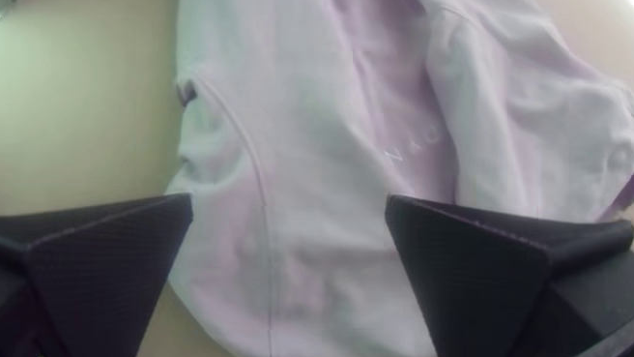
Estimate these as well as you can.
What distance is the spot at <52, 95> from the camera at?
The distance from the camera to the spot at <52, 95> comes out to 211 mm.
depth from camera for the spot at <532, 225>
Measured from the camera, the spot at <532, 225> is 60 mm away.
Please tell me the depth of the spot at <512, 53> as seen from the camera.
The camera is separated from the spot at <512, 53> by 197 mm.
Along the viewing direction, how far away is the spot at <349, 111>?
Relative to the camera, the spot at <349, 111> sits at a depth of 159 mm.
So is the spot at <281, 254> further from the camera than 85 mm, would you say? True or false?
true
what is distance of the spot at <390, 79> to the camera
The picture puts the spot at <390, 79> at a depth of 207 mm.
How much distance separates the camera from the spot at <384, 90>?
The distance from the camera to the spot at <384, 90> comes out to 206 mm.
